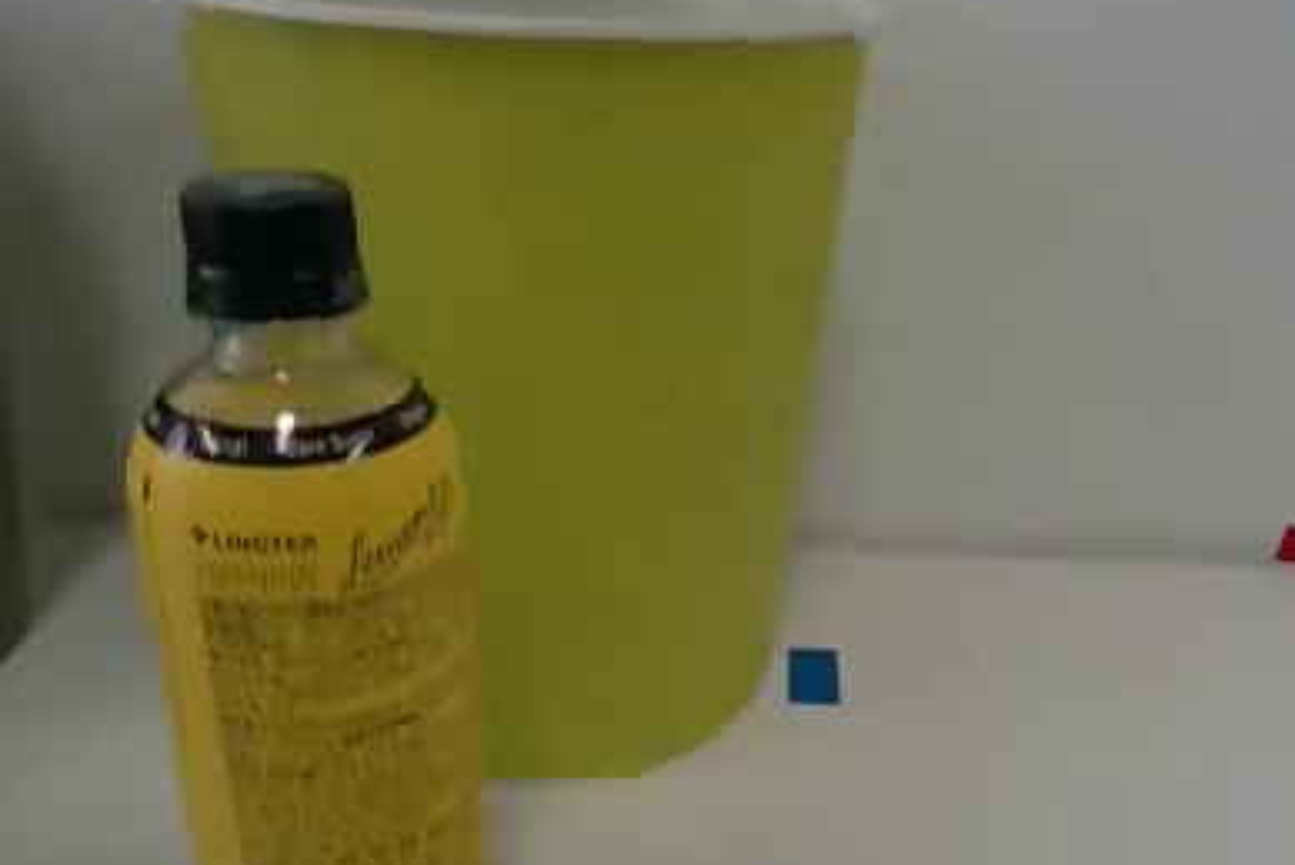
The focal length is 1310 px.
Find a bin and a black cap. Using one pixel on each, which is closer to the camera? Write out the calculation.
Bin: pixel (552, 369), depth ≈ 34.7 cm
Black cap: pixel (265, 238), depth ≈ 22.6 cm
Depths: 22.6 < 34.7
Closer: black cap
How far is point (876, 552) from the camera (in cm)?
58.0
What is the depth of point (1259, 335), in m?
0.54
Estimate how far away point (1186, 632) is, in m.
0.54
